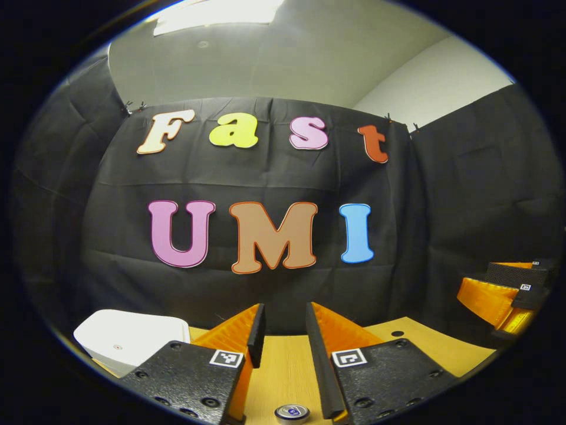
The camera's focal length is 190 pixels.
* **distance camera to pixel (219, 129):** 30 in
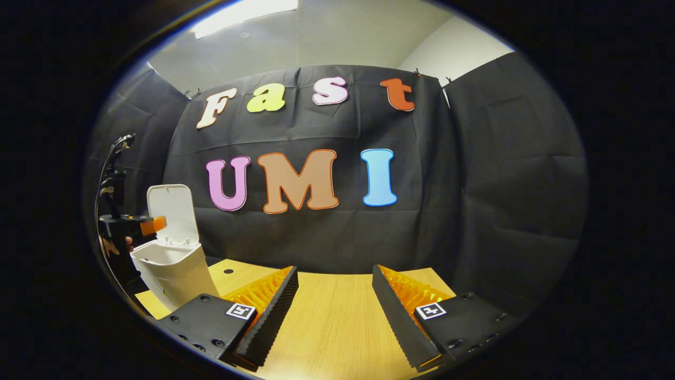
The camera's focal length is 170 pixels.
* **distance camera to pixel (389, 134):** 29 in
